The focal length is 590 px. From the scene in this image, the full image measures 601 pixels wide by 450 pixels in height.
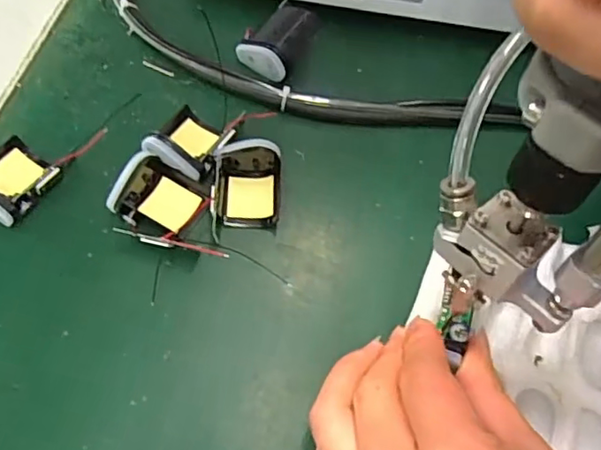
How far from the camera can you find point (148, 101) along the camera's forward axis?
1.129 feet

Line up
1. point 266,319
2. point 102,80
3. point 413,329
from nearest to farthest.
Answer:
point 413,329 → point 266,319 → point 102,80

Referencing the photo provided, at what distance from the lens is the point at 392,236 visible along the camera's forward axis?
313mm

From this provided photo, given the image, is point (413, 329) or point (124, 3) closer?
point (413, 329)

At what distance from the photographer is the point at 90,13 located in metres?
0.38

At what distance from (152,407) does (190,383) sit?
0.063ft

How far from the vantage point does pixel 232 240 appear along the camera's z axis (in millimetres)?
303

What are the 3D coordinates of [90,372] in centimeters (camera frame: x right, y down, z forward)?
(-9.5, 6.7, 26.3)

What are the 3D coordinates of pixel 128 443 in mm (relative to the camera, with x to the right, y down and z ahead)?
(-74, 94, 250)

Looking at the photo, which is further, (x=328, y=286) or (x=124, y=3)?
(x=124, y=3)

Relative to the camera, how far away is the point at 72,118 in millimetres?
334

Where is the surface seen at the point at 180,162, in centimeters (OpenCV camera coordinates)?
(-6.3, -3.3, 30.5)

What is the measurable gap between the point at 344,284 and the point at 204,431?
0.10 m

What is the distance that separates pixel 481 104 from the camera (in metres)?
0.20

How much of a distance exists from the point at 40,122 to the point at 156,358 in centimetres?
15.8

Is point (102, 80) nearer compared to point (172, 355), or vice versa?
point (172, 355)

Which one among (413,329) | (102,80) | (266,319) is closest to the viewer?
(413,329)

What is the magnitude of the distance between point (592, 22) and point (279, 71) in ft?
0.81

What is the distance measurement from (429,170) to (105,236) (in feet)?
0.60

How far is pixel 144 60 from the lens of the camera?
35.8 cm

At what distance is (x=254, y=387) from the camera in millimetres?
267

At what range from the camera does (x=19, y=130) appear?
0.33 metres

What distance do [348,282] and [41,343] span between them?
0.15 meters
